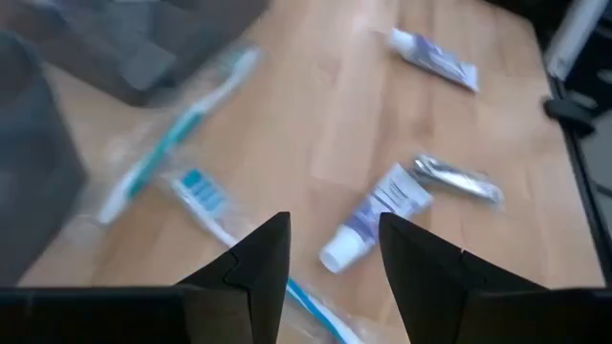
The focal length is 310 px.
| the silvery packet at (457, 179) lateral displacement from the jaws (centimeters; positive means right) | 10 |
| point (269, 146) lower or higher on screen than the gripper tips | higher |
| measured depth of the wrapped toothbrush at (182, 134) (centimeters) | 20 |
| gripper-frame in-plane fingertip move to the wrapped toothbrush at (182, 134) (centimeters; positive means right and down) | (-9, -1) |
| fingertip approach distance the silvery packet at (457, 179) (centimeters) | 12 |
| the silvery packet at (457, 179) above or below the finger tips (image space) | above |
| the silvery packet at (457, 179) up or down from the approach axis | down |
